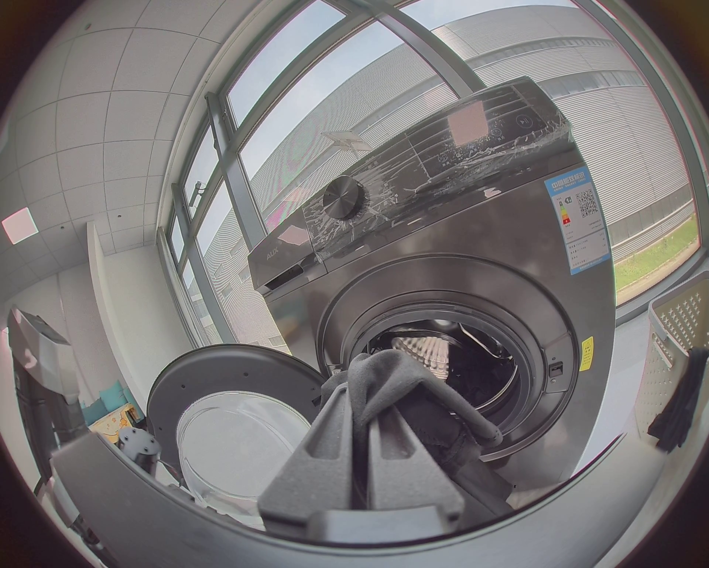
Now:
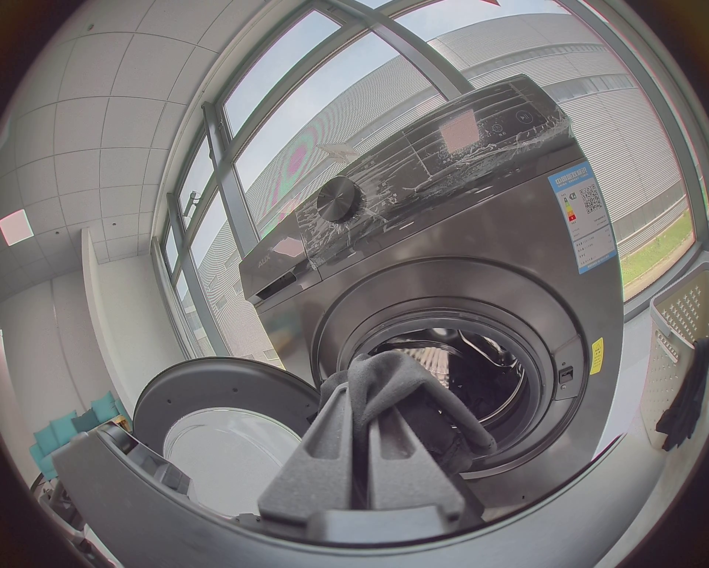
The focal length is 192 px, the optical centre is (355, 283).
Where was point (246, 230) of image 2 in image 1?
[252, 219]
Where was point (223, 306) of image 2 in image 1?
[230, 293]
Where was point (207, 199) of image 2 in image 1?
[212, 189]
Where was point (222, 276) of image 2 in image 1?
[228, 264]
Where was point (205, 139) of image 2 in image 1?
[209, 129]
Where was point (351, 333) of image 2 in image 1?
[354, 322]
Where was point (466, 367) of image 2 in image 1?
[465, 357]
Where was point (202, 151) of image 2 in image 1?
[206, 141]
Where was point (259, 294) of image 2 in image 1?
[268, 285]
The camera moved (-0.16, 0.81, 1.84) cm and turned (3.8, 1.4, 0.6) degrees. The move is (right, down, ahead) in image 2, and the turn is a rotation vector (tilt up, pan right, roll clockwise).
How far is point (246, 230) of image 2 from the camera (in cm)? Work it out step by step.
In image 1: (252, 219)
Lens distortion: too large to triangulate
Estimated depth ≈ 125.3 cm
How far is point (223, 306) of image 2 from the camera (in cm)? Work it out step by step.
In image 1: (230, 293)
Lens distortion: too large to triangulate
Estimated depth ≈ 182.0 cm
